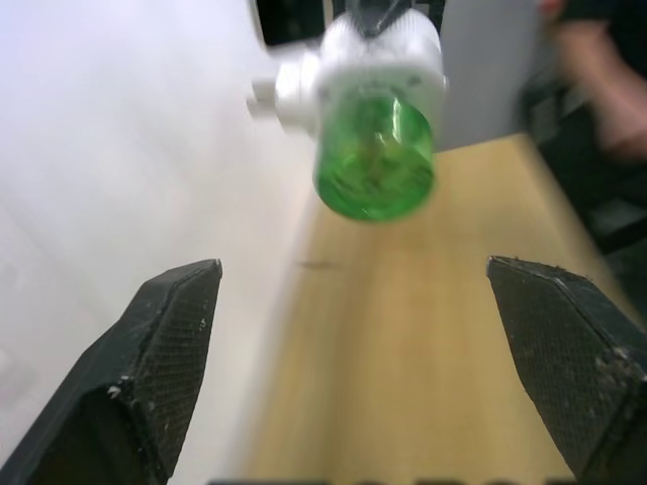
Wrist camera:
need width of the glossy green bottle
4.2 cm

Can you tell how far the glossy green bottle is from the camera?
14.3 cm

